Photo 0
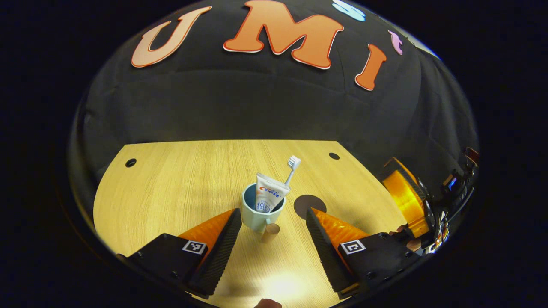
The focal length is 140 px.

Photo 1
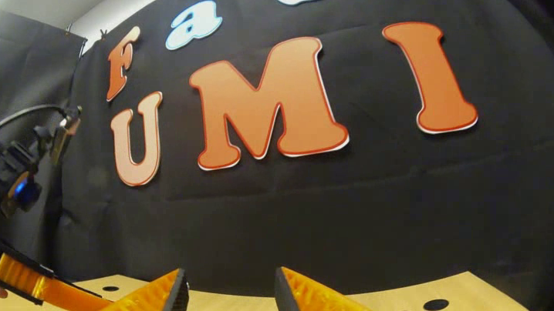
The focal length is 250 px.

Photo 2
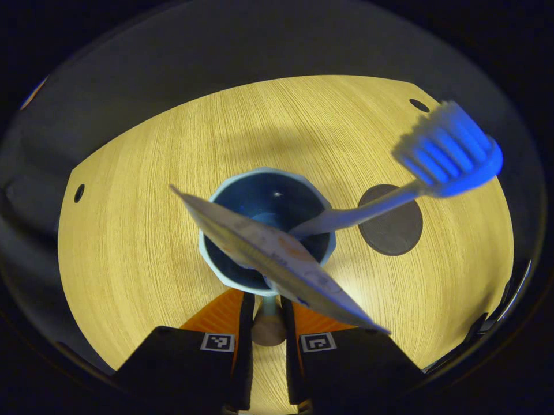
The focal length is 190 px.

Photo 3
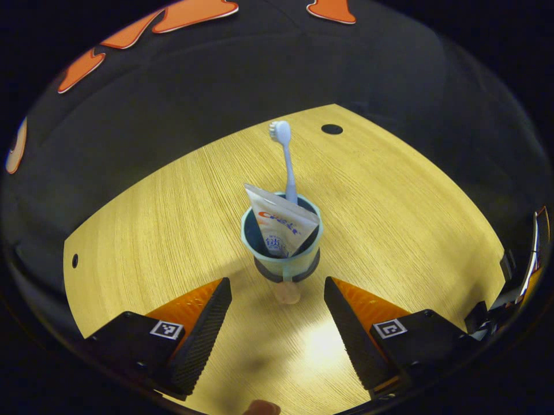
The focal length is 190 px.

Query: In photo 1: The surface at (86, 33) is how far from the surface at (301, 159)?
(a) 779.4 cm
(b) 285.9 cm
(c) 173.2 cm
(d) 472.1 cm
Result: c
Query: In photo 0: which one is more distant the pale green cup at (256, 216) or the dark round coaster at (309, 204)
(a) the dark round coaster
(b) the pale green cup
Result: a
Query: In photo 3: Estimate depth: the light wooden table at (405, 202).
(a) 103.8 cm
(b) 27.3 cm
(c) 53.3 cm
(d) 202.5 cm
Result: b
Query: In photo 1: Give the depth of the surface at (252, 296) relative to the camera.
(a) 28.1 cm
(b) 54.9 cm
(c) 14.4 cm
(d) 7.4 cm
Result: b
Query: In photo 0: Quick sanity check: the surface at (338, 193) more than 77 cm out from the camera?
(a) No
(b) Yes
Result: a
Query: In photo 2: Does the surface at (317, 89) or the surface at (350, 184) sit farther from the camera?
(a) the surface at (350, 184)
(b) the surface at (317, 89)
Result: b
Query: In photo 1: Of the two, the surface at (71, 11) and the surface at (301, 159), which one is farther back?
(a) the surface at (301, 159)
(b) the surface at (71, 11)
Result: b
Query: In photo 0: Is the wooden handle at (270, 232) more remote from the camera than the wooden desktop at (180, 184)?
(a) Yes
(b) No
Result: b
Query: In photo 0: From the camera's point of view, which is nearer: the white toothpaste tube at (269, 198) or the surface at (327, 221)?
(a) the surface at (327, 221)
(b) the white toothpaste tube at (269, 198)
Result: a
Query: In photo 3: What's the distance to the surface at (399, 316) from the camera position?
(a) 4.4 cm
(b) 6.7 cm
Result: b
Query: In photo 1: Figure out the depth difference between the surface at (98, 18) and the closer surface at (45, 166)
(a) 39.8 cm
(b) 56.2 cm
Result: a
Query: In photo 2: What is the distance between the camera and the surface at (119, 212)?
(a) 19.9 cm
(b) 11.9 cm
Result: a
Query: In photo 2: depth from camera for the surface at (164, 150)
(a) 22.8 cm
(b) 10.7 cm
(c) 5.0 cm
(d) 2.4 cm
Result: a
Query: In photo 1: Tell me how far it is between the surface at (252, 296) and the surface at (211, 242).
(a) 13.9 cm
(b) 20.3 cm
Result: b
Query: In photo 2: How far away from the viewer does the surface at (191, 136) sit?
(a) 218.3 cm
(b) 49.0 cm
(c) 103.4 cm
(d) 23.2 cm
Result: d
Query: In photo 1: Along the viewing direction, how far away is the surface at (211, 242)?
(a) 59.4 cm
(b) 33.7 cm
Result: a
